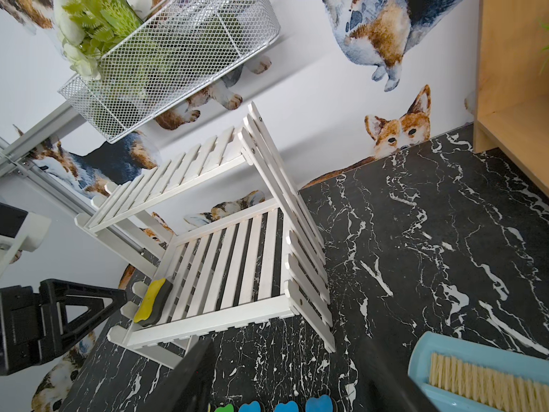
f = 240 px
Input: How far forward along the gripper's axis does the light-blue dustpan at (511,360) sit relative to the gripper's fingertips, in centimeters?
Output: 11.0cm forward.
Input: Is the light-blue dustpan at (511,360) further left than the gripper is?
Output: No.
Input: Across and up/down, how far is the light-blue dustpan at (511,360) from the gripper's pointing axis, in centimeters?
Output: 24.9cm right, then 16.6cm down.
